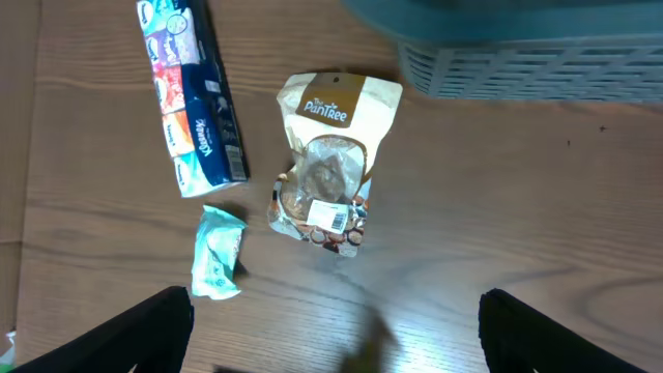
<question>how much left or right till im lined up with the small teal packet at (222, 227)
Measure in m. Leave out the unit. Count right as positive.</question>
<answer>-0.141</answer>
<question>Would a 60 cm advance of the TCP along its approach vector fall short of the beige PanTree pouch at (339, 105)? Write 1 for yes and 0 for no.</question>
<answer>0</answer>
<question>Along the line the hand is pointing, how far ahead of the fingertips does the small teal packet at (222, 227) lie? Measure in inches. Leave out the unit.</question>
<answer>11.3</answer>
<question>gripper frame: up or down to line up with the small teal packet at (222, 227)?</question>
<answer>down</answer>
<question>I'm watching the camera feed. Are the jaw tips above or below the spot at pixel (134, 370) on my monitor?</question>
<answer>above</answer>
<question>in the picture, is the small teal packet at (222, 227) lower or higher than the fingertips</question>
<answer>higher</answer>
